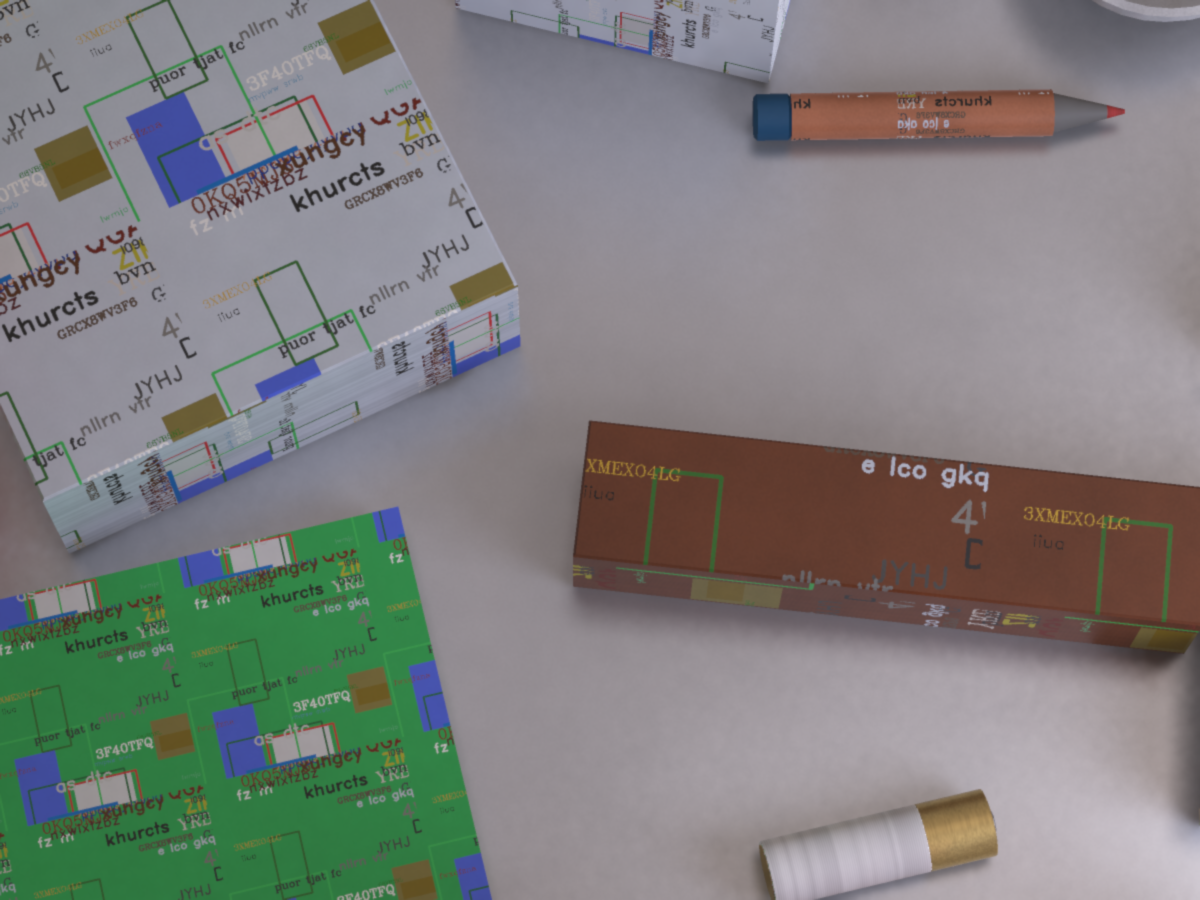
Q1. Could you estimate how far the spot at (387,776) is from the camera? In m, please. Reply in plain English.
A1. Depth: 1.152 metres.

Q2. distance from camera to the box seen at (889,537)? In m, please. Reply in plain English.
A2. Approximately 1.153 metres.

Q3. What is the distance between the camera and the battery seen at (879,847)? In m, please. Reply in plain English.
A3. 1.143 metres from the camera.

Q4. At what distance from the camera does the spot at (273,19) appear? In m, please. Reply in plain English.
A4. Estimated at 1.174 metres.

Q5. Checking: how far is the battery seen at (879,847) from the box seen at (889,537)? In m, please. Reply in plain English.
A5. Close to 0.094 metres.

Q6. Camera distance of the marker seen at (921,114)? In m, please. Reply in plain English.
A6. Its depth is about 1.217 metres.

